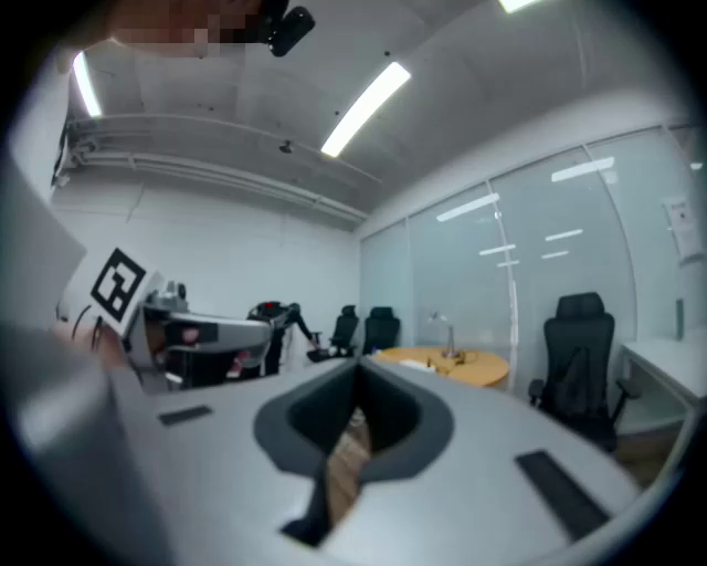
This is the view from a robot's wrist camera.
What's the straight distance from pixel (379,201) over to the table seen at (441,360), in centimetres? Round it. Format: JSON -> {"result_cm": 255}
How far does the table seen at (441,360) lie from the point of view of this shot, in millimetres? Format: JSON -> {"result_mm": 1067}
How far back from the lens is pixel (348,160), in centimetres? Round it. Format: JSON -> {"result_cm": 251}
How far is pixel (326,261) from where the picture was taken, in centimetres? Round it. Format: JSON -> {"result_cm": 282}
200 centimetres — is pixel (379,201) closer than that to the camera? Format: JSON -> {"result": false}
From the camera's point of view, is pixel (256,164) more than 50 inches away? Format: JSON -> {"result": true}
